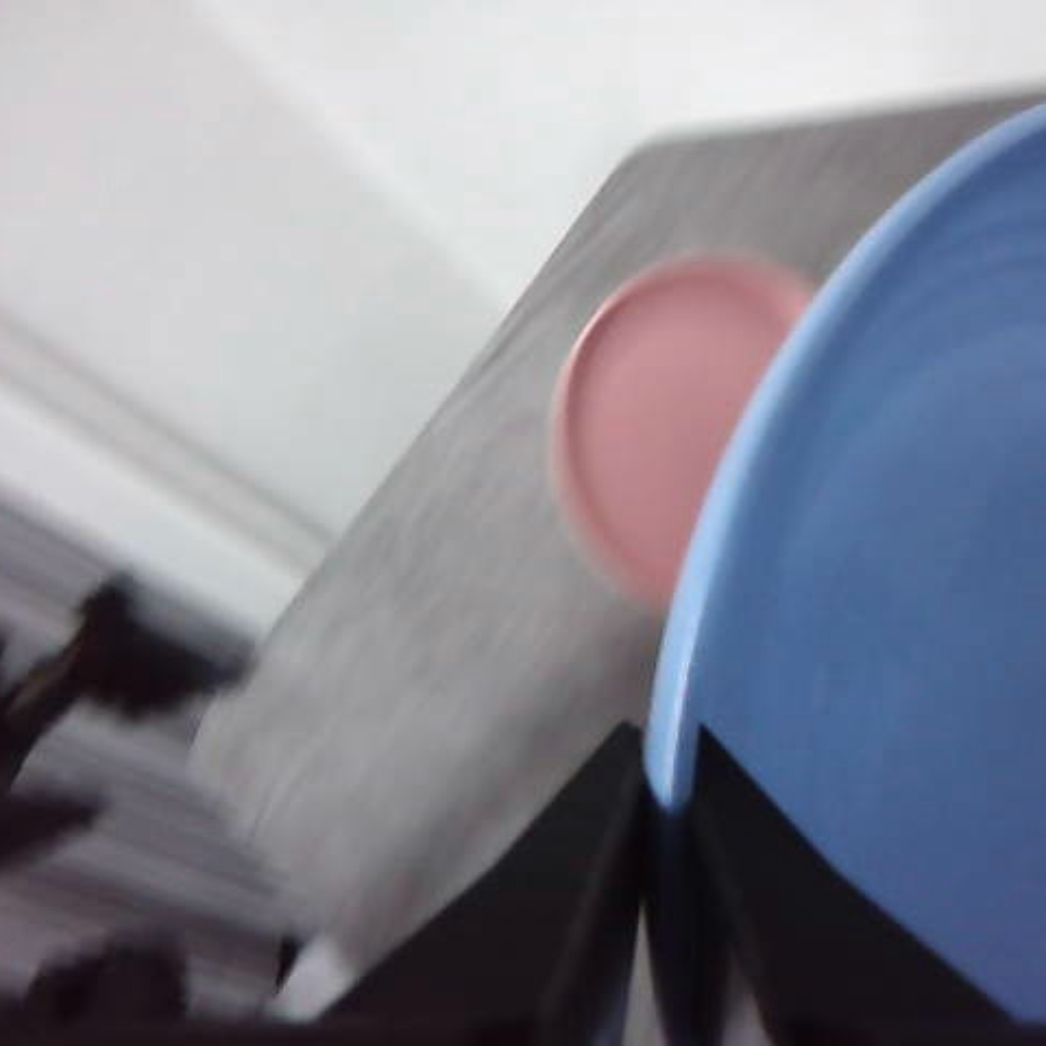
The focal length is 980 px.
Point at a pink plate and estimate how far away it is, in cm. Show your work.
Pixel: (665, 365)
Opposite edges: (587, 545), (722, 257)
Apparent size = √((722 − 587)² + (545 − 257)²) = 318 px
Real size ≈ 17.2 cm
Distance = focal length × real size ÷ apparent size = 980 × 17.2 ÷ 318 = 53.0 cm
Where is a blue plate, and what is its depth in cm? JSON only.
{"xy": [1003, 611], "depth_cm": 15.1}
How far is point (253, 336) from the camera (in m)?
1.471
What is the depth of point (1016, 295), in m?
0.145
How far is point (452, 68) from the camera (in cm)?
117.5
